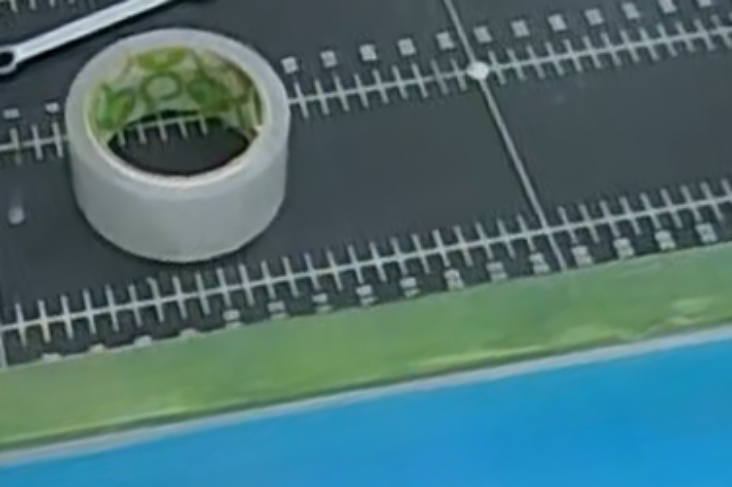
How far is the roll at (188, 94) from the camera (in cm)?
64.6
